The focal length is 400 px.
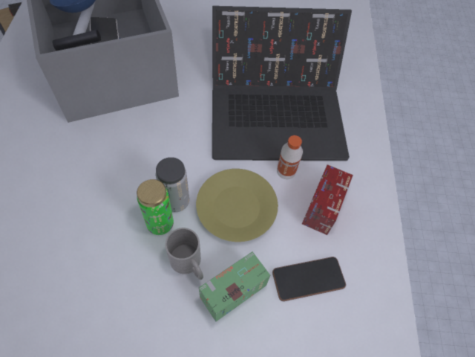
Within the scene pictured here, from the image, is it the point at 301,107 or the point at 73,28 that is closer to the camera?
the point at 301,107

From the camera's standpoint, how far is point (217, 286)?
0.780m

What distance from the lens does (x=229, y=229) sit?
91.5 centimetres

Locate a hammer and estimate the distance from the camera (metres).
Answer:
[79, 33], 0.980 metres

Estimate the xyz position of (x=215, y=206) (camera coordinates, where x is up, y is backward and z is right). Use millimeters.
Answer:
(-65, -947, -51)

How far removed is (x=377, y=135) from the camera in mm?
1083

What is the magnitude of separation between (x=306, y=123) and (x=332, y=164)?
0.136 metres

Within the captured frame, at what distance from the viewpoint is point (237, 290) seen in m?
0.778

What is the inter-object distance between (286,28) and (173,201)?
1.748 ft

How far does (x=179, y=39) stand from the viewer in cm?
123.5

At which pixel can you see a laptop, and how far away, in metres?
(277, 82), 1.122 metres

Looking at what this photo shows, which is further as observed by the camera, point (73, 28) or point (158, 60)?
point (73, 28)

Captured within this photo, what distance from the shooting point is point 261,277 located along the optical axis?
793 mm

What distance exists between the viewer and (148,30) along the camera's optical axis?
124.4cm

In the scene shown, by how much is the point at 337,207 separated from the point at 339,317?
0.754 feet

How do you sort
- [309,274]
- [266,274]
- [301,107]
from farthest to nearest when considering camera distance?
1. [301,107]
2. [309,274]
3. [266,274]

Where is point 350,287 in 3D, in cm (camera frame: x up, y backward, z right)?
(-23.4, -86.8, 24.4)

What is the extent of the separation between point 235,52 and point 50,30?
55.2 cm

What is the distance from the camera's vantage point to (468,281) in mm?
1867
